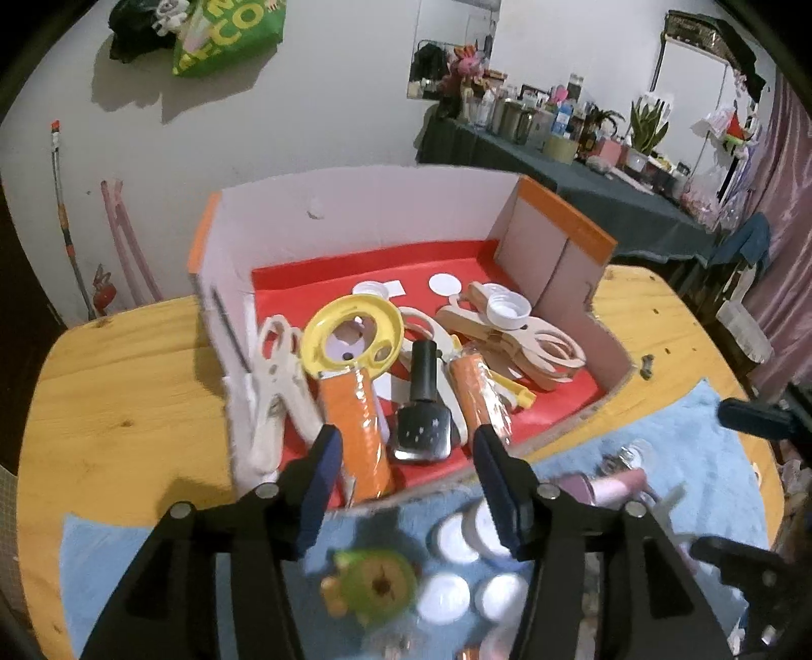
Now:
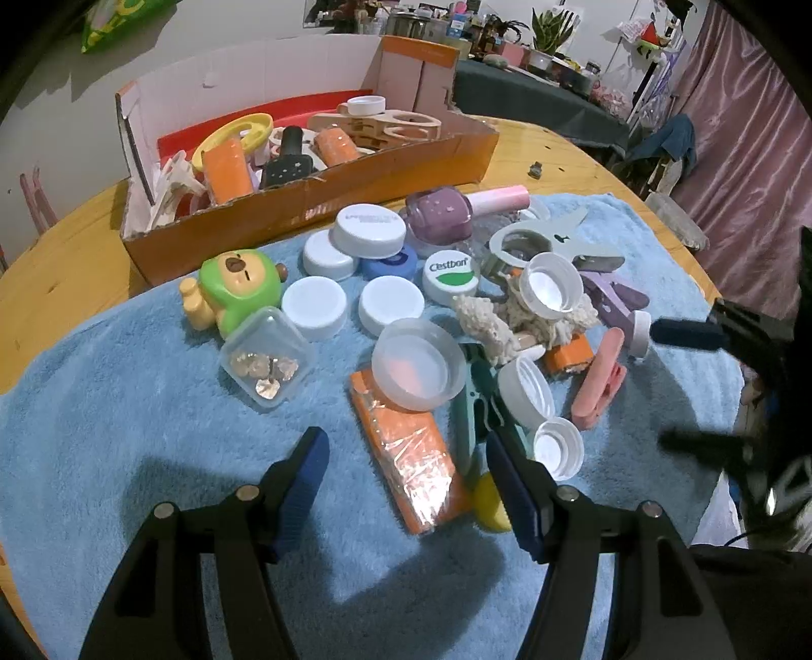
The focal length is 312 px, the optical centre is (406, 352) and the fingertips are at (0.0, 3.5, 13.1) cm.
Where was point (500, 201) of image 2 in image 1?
[619, 493]
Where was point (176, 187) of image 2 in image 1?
[283, 403]
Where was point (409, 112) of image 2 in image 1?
[553, 329]
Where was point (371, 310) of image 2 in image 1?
[490, 611]
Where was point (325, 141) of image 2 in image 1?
[464, 377]
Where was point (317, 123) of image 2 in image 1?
[448, 318]
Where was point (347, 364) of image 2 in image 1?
[460, 640]
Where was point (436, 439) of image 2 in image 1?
out of view
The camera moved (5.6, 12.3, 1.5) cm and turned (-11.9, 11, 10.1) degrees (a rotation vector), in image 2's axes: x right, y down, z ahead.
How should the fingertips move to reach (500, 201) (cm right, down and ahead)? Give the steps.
Same point in image 1: (619, 493)
Lens distortion: too large to triangulate
Depth ≈ 16.7 cm
Right of the camera ≈ 5.7 cm
Down from the camera ≈ -9.1 cm
Offset = (right, down, depth) - fingertips = (5.7, -9.1, 16.7) - (0.0, 3.5, 13.1) = (5.7, -12.6, 3.6) cm
Between the fingers? no
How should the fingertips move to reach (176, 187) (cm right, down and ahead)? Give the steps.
Same point in image 1: (283, 403)
Lens distortion: too large to triangulate
Depth ≈ 14.6 cm
Right of the camera ≈ -15.7 cm
Down from the camera ≈ -11.2 cm
Offset = (right, down, depth) - fingertips = (-15.7, -11.2, 14.6) - (0.0, 3.5, 13.1) = (-15.7, -14.7, 1.5) cm
Between the fingers? no
